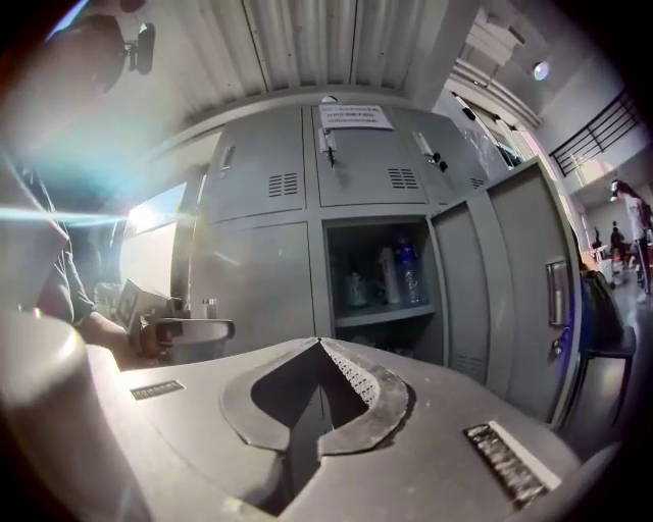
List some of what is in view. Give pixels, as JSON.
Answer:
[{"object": "notice", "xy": [353, 116]}]

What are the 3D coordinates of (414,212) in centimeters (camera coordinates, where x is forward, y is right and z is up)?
(31.6, 20.7, 11.0)

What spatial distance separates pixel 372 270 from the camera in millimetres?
513

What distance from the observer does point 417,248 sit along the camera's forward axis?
37.5cm

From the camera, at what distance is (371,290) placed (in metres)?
0.486

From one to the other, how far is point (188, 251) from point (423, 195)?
5.571 ft

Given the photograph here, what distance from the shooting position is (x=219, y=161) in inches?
14.38

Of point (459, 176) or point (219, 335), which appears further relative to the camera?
point (459, 176)

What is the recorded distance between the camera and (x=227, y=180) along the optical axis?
0.347m

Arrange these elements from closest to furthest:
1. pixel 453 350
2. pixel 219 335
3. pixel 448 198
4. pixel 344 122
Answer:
pixel 219 335 < pixel 453 350 < pixel 448 198 < pixel 344 122

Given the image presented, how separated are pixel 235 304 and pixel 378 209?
36.4 cm

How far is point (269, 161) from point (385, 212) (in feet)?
1.044

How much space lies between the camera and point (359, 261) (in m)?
0.520

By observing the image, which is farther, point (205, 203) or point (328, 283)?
point (205, 203)

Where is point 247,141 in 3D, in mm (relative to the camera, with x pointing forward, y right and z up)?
(376, -236, 367)

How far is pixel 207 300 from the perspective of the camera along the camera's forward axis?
289 millimetres

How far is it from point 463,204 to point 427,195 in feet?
0.355

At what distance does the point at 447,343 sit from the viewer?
0.846 feet
